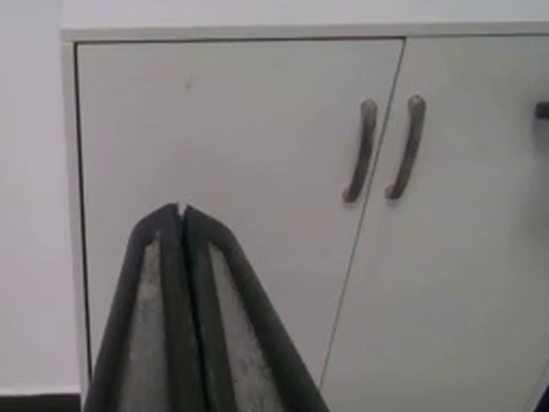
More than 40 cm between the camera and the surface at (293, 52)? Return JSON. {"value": true}
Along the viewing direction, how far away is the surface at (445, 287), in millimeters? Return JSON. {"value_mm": 701}
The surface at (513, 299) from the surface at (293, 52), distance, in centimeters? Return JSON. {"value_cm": 36}
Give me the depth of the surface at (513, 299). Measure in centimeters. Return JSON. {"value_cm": 73}
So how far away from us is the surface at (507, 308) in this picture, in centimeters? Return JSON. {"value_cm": 74}
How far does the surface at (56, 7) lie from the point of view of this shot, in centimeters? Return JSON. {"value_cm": 73}
